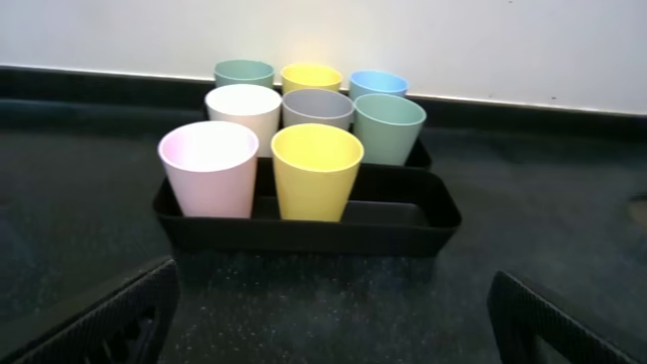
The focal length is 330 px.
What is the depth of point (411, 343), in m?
0.236
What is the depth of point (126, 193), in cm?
33.9
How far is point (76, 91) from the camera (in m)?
0.468
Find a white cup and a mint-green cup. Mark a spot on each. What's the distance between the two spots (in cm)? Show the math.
White cup: at (244, 104), depth ≈ 35.3 cm
Mint-green cup: at (394, 114), depth ≈ 38.1 cm
Gap across the image ≈ 16.9 cm
Depth gap = 38.1 - 35.3 = 2.8 cm
Distance = √(gap across the image² + depth gap²) = √(16.9² + 2.8²) = 17.1 cm
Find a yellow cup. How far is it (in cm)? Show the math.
Position in the image: (317, 151)
Edges: (314, 219), (318, 124)
Span in the image = √((318 - 314)² + (219 - 124)²) = 95 px
Real span ≈ 8.7 cm
Distance = focal length × real span / span in the image = 330 × 8.7 / 95 = 30.2 cm
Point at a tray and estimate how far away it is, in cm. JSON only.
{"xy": [385, 210], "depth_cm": 35.1}
